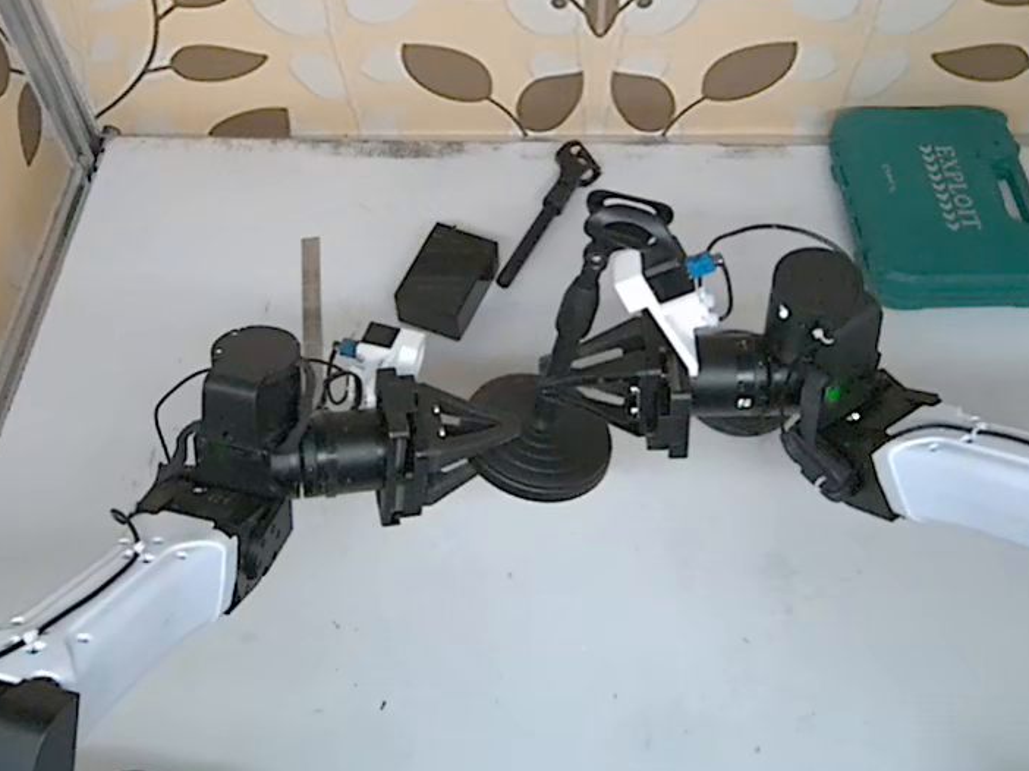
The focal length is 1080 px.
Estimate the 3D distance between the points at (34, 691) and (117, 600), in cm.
7.3
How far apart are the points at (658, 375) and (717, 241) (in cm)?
10.1
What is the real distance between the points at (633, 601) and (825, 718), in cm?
17.2
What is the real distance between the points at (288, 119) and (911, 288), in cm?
70.5
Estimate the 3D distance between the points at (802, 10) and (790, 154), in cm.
17.0
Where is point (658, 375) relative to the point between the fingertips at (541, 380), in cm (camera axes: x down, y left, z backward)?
-0.8, -7.8, 3.9
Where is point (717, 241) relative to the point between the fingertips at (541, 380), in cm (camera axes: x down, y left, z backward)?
-9.8, -11.2, 7.1
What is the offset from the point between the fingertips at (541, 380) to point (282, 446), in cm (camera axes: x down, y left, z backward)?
3.4, 16.7, 7.0
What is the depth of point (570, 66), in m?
1.193
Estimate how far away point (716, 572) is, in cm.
91.6
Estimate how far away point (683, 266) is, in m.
0.692
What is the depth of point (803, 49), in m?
1.168
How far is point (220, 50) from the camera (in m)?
1.176
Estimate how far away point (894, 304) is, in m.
1.073
